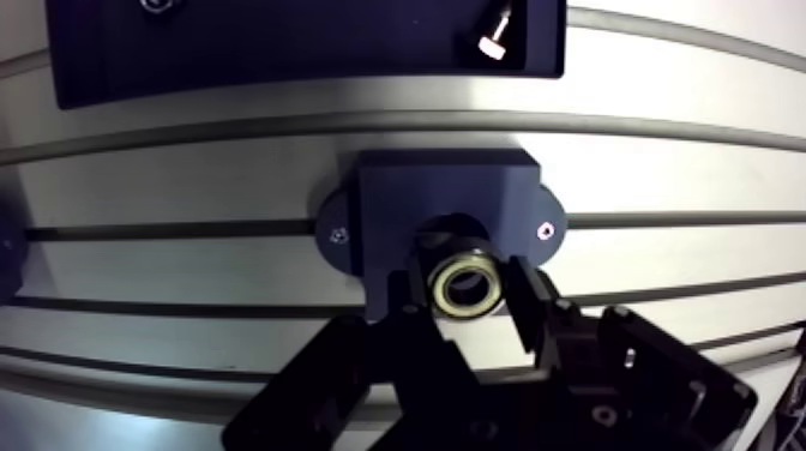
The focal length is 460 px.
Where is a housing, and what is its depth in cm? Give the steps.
Pixel: (402, 204)
Edges: (320, 252), (538, 179)
Apparent size = sqrt((538 - 320)^2 + (252 - 179)^2) = 230 px
Physical size ≈ 10.3 cm
Depth = focal length * physical size / apparent size = 460 * 10.3 / 230 = 20.6 cm
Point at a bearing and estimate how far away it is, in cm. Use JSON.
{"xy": [465, 287], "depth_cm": 18.1}
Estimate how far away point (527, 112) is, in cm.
19.9
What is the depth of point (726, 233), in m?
0.22
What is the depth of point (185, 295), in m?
0.24
